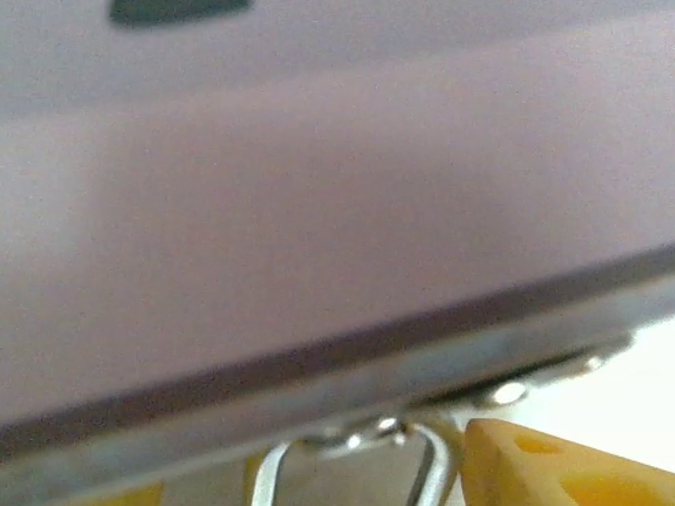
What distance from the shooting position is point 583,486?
7.4 cm

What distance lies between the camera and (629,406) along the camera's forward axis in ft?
0.410

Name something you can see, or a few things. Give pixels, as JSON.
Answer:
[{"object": "padlock", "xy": [415, 505]}]

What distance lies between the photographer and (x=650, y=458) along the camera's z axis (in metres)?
0.125

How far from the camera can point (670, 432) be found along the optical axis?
0.414 ft

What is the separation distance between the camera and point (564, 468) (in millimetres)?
74

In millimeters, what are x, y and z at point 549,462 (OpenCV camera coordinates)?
(29, 29, 76)

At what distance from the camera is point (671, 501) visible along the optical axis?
0.067 m

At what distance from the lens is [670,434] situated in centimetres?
12.6

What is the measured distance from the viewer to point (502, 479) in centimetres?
7.7

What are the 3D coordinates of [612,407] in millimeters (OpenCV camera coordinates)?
(62, 35, 124)
